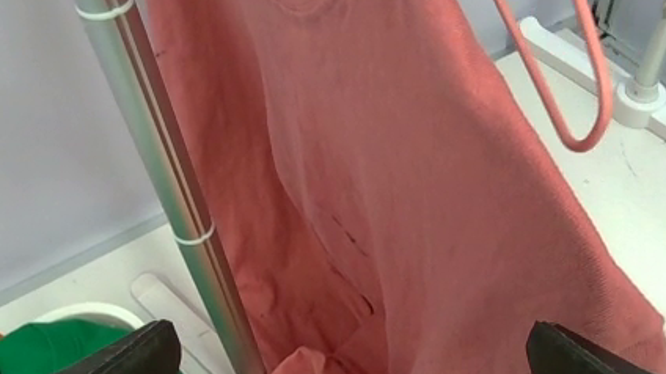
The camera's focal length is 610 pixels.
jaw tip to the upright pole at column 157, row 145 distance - 17.1 centimeters.
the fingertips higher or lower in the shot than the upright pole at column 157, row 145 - Lower.
